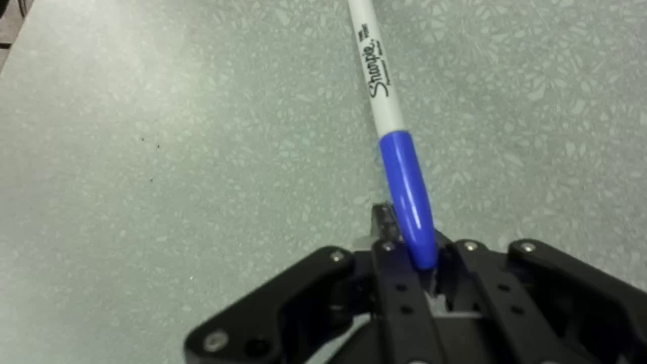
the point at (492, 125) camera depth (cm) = 18.0
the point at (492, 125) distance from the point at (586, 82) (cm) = 4.1
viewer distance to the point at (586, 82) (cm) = 16.3
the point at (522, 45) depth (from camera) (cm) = 16.6
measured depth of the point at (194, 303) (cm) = 27.9
